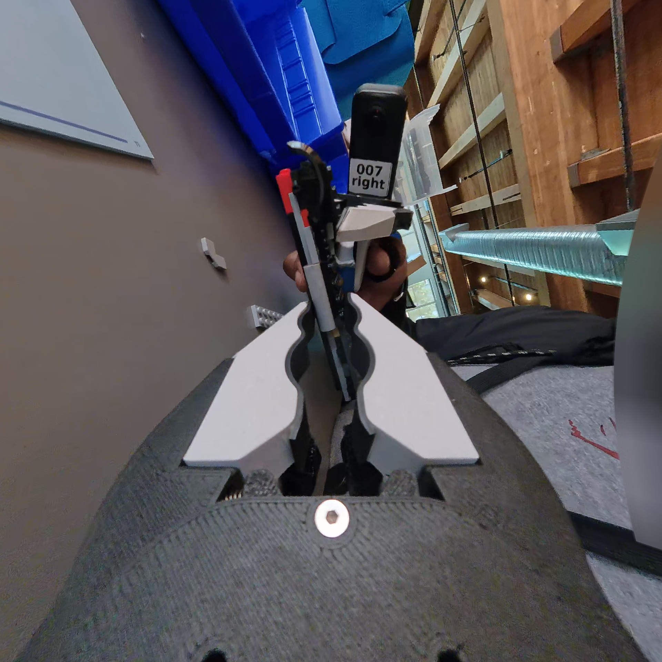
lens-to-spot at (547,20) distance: 273.4 centimeters
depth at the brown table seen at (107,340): 9.5 centimeters
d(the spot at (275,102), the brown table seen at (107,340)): 27.2 centimeters
